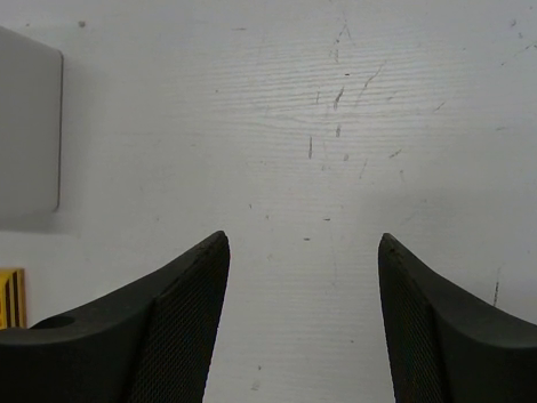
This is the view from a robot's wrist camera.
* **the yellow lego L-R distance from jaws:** 269 millimetres to the left
